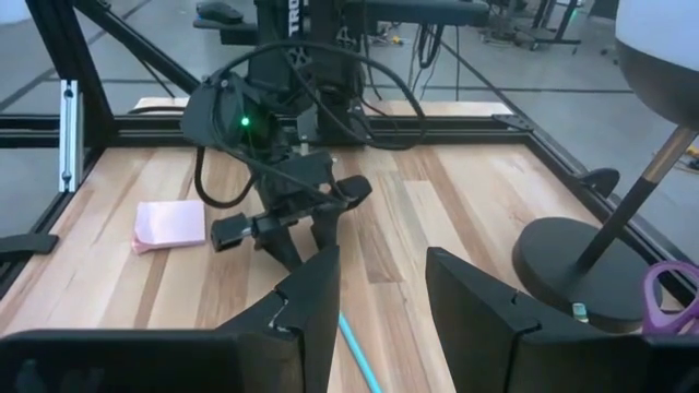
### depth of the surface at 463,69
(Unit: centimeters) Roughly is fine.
Somewhere near 349 cm.

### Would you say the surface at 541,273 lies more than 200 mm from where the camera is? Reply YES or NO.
YES.

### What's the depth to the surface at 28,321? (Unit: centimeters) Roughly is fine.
Roughly 32 cm.

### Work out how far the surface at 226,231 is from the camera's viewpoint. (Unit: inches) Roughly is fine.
About 14 in from the camera.

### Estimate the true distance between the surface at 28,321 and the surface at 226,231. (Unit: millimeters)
195 mm or so.

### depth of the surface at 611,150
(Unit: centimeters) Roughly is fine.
The depth is 251 cm.

